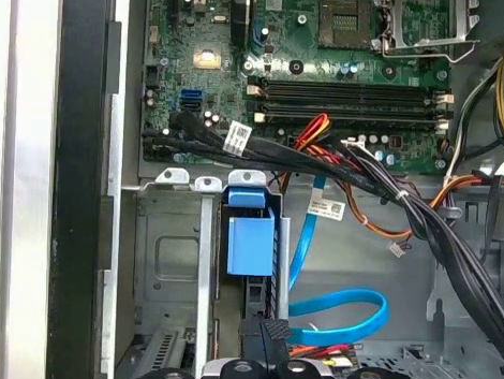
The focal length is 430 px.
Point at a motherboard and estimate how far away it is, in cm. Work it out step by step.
Location: (269, 19)
Opposite edges: (146, 39), (429, 43)
Apparent span = √((429 - 146)² + (43 - 39)²) = 283 px
Real span ≈ 22.0 cm
Depth = focal length · real span / apparent span = 430 · 22.0 / 283 = 33.4 cm
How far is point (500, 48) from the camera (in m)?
0.315
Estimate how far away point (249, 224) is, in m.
0.195
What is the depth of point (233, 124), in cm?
26.0
